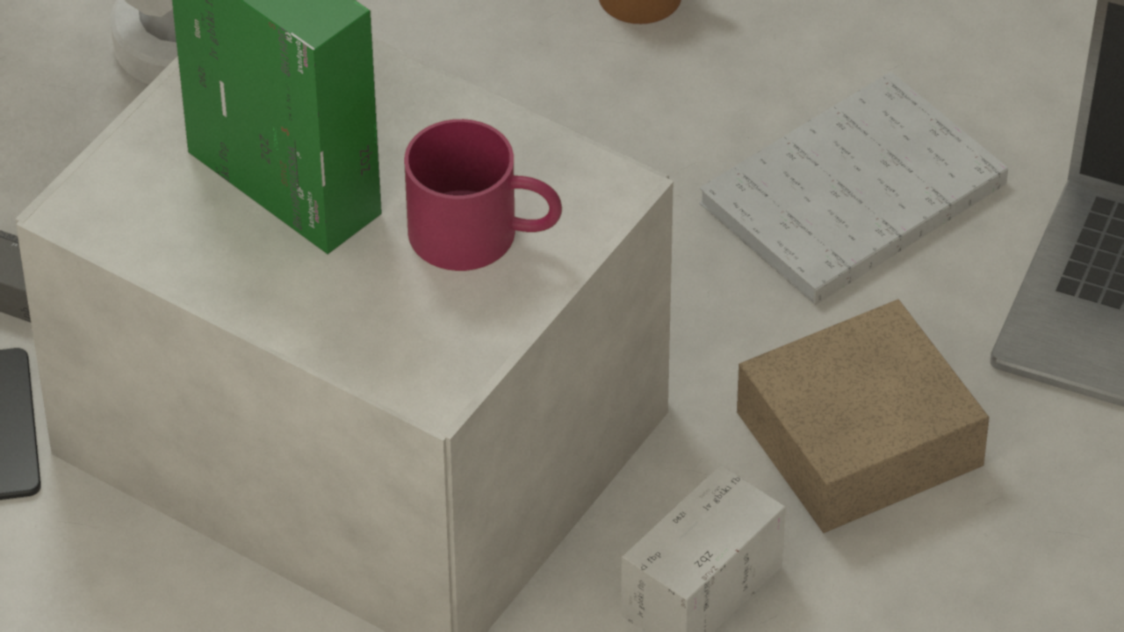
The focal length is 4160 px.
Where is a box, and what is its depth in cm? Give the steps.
Position in the image: (861, 415)
Edge pixels: (767, 454), (956, 374)
Size in the image = sqrt((956 - 767)^2 + (454 - 374)^2) = 205 px
Actual size ≈ 15.9 cm
Distance = focal length * actual size / size in the image = 4160 * 15.9 / 205 = 322.7 cm
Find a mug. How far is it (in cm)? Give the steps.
Position in the image: (466, 195)
Edge pixels: (428, 127), (504, 253)
Size in the image = sqrt((504 - 428)^2 + (253 - 127)^2) = 147 px
Actual size ≈ 10.7 cm
Distance = focal length * actual size / size in the image = 4160 * 10.7 / 147 = 302.8 cm
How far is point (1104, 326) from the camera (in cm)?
332.5
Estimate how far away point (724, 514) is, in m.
3.12
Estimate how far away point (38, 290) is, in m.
3.10
